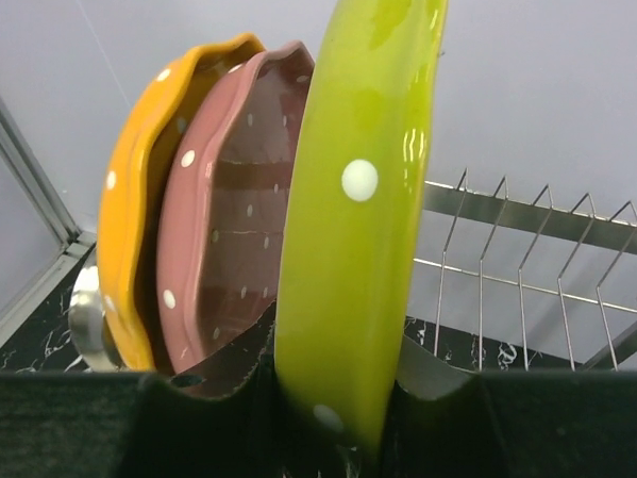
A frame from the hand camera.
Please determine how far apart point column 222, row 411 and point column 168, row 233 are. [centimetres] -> Around 10.1 cm
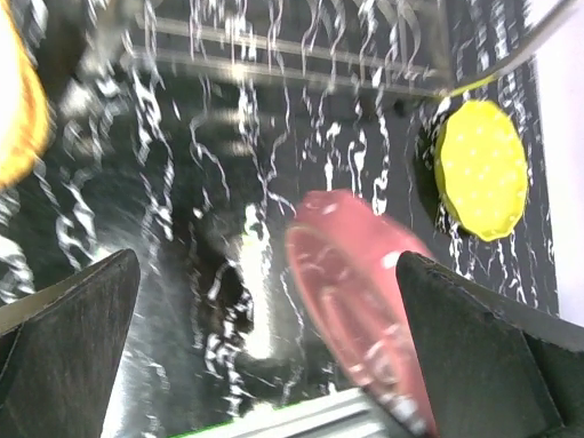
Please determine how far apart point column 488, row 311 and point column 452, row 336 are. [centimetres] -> Around 1.8 cm
